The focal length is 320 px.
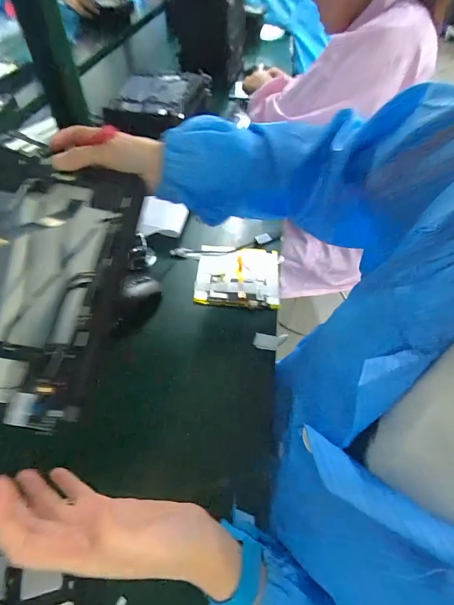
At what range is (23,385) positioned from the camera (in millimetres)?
240

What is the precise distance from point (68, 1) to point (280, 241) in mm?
1560

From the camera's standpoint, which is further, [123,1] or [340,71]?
[123,1]

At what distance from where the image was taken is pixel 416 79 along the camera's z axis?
2.298 feet

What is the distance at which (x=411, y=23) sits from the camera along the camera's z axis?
0.635m

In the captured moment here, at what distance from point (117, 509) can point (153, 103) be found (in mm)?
700

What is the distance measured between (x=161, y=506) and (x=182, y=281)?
332 mm

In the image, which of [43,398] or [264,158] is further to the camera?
[264,158]

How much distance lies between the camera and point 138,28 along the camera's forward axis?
4.690 feet

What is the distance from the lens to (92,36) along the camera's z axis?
146.6 centimetres

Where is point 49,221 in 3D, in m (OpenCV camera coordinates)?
(-0.156, -0.071, 0.278)

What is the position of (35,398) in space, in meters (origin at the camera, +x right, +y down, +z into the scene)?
(-0.143, 0.072, 0.237)

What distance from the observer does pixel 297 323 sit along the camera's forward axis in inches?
49.25

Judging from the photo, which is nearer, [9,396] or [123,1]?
[9,396]

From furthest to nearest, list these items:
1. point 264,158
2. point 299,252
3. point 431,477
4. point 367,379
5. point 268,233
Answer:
1. point 299,252
2. point 268,233
3. point 264,158
4. point 367,379
5. point 431,477

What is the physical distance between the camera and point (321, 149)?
0.345 meters

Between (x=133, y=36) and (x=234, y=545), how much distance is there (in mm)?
1923

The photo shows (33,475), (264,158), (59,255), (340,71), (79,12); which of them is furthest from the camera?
(79,12)

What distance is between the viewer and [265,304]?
479 mm

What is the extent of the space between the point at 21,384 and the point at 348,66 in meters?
0.814

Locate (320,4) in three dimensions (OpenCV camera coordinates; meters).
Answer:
(0.225, -0.716, 0.760)

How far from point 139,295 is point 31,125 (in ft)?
2.108

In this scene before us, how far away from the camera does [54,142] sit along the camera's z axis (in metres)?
0.341
